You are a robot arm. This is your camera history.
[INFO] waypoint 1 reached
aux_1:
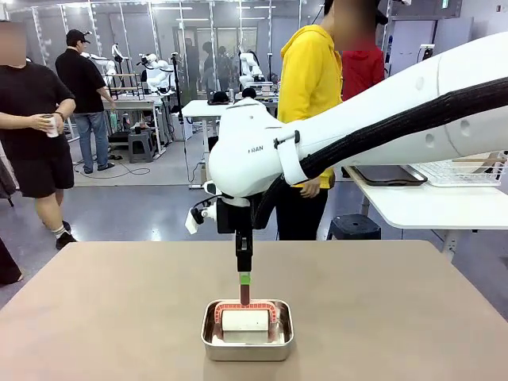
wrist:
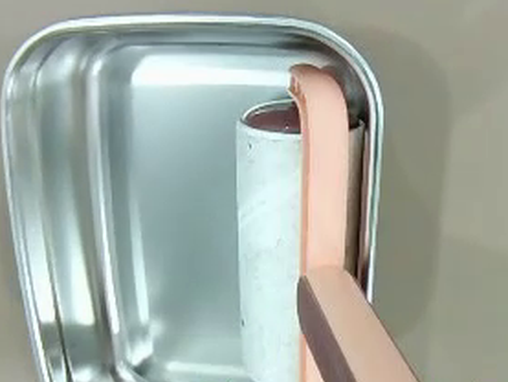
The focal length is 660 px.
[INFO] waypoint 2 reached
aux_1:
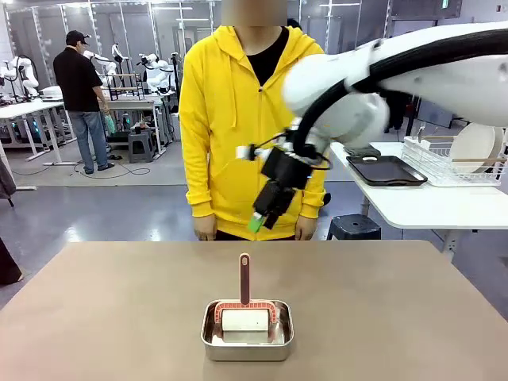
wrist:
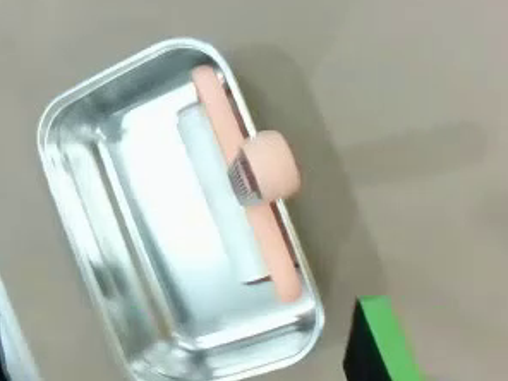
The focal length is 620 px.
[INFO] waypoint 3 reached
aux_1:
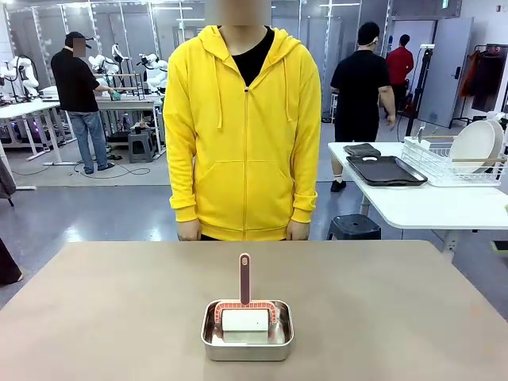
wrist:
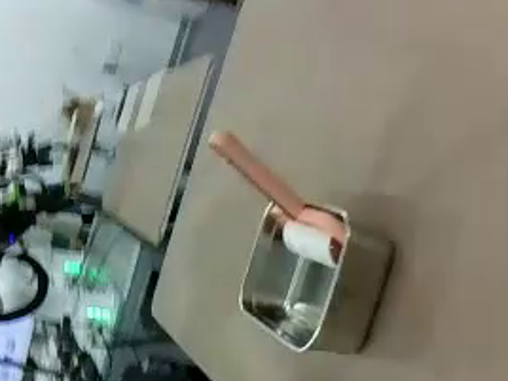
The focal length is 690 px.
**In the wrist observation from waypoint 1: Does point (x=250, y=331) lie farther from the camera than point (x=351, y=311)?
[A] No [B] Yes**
[B]

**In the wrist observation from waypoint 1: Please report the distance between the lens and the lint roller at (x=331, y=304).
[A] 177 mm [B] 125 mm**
[A]

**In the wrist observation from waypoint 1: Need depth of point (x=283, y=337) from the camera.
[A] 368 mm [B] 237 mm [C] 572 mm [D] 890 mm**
[B]

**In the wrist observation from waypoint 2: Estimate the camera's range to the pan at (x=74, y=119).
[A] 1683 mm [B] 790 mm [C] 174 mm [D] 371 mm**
[D]

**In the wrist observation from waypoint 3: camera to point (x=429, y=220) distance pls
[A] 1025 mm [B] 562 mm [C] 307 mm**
[B]

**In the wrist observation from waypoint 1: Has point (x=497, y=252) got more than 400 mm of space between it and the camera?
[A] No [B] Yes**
[A]

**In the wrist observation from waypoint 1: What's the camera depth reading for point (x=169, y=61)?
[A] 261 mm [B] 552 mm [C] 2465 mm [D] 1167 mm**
[A]

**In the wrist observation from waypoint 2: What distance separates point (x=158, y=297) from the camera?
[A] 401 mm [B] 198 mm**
[A]

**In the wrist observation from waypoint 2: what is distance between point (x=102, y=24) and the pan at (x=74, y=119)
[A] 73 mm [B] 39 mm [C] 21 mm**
[A]

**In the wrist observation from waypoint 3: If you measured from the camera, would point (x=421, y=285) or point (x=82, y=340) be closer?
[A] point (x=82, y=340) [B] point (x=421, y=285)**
[B]

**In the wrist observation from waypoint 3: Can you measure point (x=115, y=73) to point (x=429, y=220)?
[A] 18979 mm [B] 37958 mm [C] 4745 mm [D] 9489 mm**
[C]

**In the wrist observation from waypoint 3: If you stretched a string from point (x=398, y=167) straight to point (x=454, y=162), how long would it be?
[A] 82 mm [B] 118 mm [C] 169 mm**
[A]

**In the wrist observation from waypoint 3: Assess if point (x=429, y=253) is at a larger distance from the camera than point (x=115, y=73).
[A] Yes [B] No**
[B]

